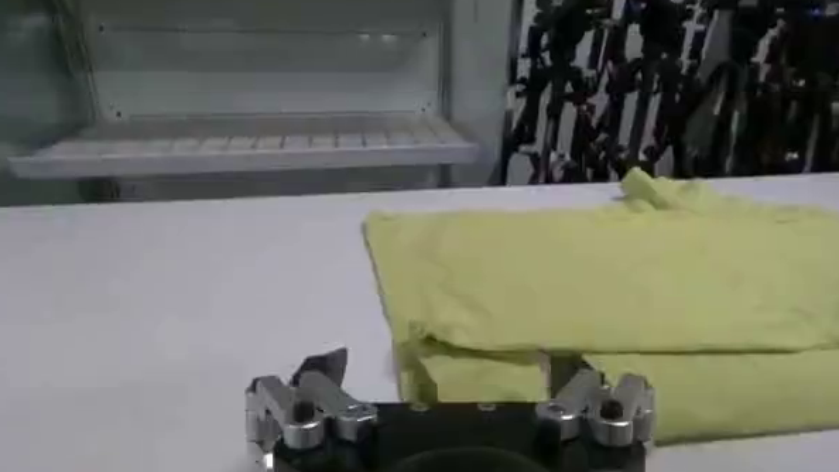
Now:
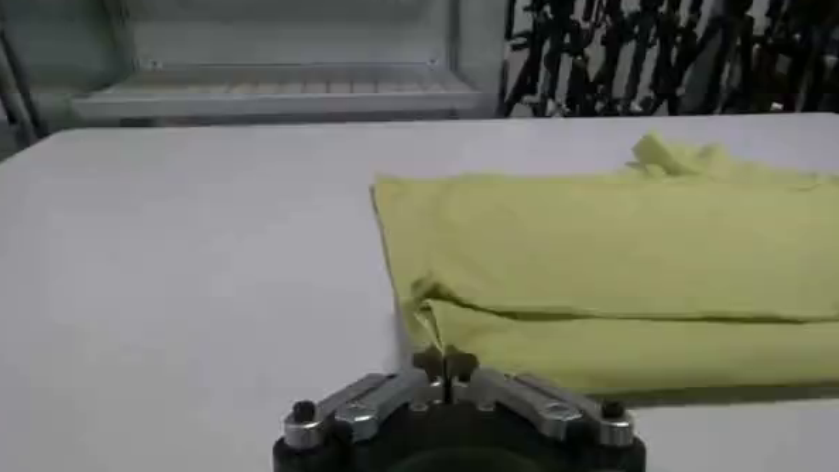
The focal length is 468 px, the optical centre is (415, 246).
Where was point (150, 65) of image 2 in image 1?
[114, 116]
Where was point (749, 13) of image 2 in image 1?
[754, 59]
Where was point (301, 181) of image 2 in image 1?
[266, 288]
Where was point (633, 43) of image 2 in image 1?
[637, 90]
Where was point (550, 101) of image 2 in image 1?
[552, 151]
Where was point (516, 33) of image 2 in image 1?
[518, 79]
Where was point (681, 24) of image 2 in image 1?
[683, 71]
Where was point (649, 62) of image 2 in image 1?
[652, 110]
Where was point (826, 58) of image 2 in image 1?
[834, 105]
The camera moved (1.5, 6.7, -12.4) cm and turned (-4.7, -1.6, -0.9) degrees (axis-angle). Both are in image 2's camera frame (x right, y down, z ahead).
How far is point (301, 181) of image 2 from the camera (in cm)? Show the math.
Match in image 1: (266, 288)
Lens distortion: small
Corrected for the turn = (266, 288) rotated by (4.7, 1.6, 0.9) degrees = (280, 247)
Shift in y = 247 - 181 = 66 px
Pixels from centre = 247 - 246 = 1 px
Depth = (focal length * move down - pixels from centre * move ahead) / shift = (468 * 6.7 - 1 * (-12.4)) / 66 = (3135.6 - (-12.4)) / 66 = 3148 / 66 = 47.7 cm
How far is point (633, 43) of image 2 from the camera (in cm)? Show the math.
Match in image 1: (637, 90)
Lens distortion: small
Corrected for the turn = (637, 90) rotated by (4.7, 1.6, 0.9) degrees = (663, 47)
Shift in x = 663 - 633 = 30 px
Pixels from centre = 663 - 415 = 248 px
Depth = (focal length * move right - pixels from centre * move ahead) / shift = (468 * 1.5 - 248 * (-12.4)) / 30 = (702 - (-3075.2)) / 30 = 3777.2 / 30 = 125.9 cm
